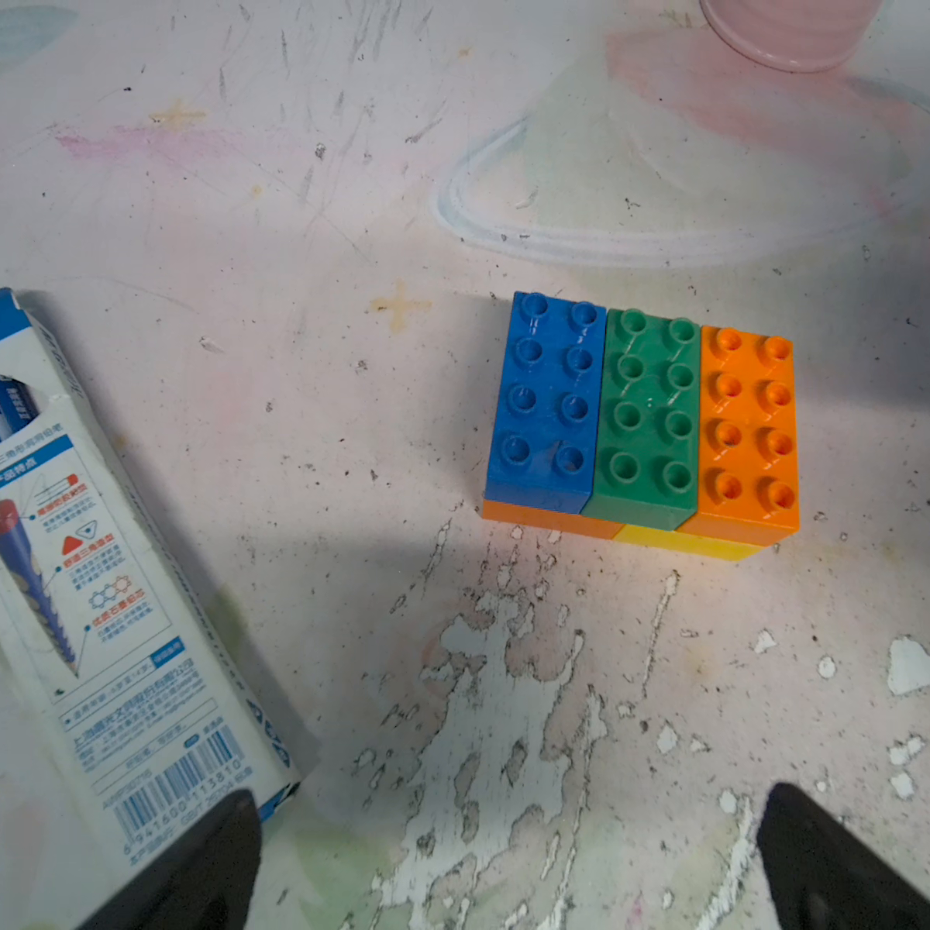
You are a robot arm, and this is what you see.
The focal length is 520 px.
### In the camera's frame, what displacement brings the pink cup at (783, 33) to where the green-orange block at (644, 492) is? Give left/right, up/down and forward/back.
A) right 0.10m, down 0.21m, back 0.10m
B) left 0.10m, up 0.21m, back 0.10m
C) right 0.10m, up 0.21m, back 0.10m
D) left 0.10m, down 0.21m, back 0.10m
D)

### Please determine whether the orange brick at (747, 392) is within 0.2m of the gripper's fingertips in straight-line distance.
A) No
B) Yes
B)

